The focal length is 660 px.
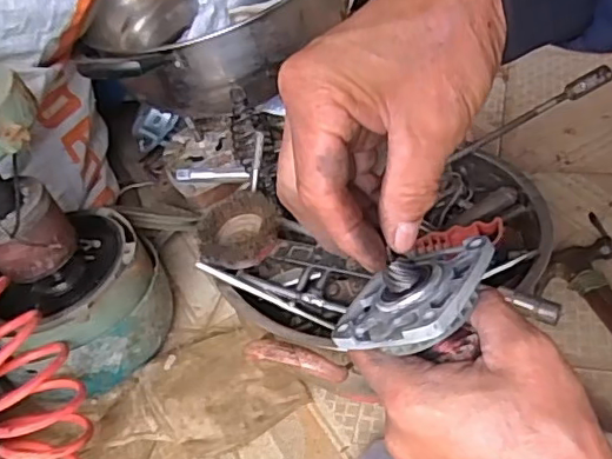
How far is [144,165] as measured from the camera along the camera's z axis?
39.53 inches

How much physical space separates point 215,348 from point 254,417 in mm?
87

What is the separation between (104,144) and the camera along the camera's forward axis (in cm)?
88.8

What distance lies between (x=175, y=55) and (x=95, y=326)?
28.6 centimetres

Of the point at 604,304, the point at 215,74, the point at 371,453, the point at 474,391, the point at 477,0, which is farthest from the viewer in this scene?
the point at 215,74

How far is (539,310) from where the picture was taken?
49.2 cm

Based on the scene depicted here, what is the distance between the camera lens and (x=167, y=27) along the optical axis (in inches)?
35.56

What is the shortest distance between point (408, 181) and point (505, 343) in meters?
0.085

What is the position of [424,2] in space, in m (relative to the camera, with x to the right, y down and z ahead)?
(0.045, -0.086, 0.246)

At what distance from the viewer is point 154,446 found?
64.4cm

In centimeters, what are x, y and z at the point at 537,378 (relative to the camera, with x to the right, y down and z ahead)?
(9.8, 6.3, 27.2)

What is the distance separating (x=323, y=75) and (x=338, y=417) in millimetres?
453

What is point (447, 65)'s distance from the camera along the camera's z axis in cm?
24.7

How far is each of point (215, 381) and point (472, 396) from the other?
42.3cm

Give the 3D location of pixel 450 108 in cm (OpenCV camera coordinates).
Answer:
(5.6, -4.7, 25.1)

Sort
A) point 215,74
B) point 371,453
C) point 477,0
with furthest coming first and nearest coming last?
point 215,74
point 371,453
point 477,0

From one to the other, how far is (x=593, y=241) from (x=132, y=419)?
52.6 centimetres

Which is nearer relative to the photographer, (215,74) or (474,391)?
(474,391)

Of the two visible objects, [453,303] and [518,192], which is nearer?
[453,303]

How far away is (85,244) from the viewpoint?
0.724 meters

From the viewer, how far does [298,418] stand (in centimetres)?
64.1

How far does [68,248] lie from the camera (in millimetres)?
650

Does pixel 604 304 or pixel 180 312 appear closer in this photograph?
pixel 604 304
